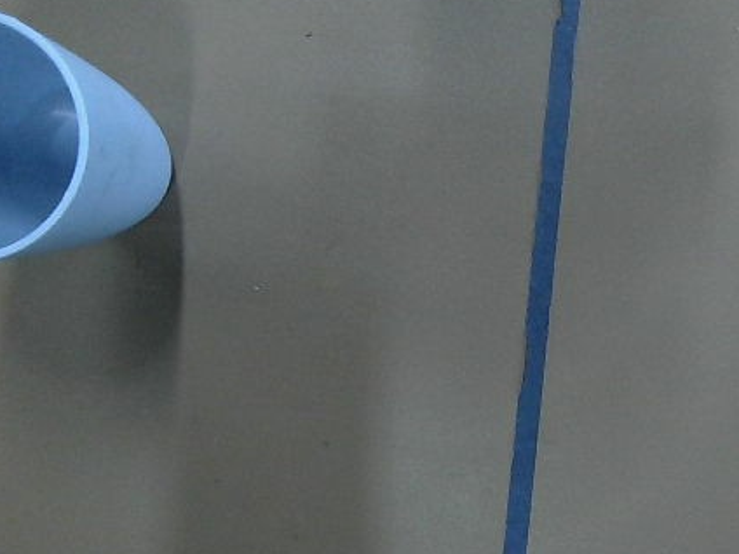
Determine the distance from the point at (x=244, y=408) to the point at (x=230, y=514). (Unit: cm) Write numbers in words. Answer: five centimetres
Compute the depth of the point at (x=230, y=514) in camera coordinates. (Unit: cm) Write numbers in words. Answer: thirty-six centimetres
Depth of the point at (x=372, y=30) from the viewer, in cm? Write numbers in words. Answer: thirty-four centimetres
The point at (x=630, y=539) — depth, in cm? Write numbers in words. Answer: thirty-four centimetres
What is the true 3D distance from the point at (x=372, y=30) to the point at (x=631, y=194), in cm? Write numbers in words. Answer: thirteen centimetres
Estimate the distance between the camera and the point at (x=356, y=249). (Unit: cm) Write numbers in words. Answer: thirty-five centimetres
